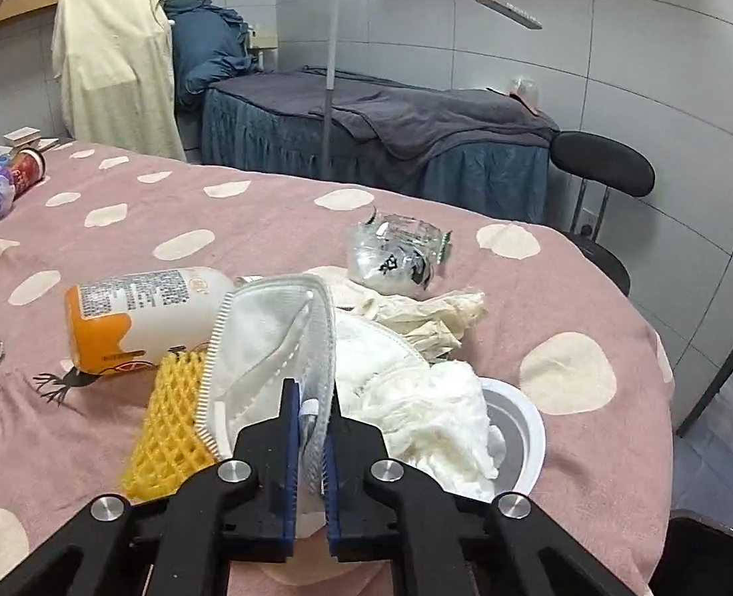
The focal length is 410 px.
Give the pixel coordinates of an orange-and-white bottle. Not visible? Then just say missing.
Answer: (148, 319)
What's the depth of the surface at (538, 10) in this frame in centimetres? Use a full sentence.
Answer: From the lens, the surface at (538, 10) is about 100.0cm away.
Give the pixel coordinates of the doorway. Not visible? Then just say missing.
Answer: missing
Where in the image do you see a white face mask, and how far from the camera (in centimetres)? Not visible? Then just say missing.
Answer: (268, 339), 15.0cm
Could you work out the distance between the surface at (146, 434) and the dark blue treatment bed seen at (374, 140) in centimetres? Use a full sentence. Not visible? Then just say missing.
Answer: From the surface at (146, 434) to the dark blue treatment bed seen at (374, 140) it is 78.6cm.
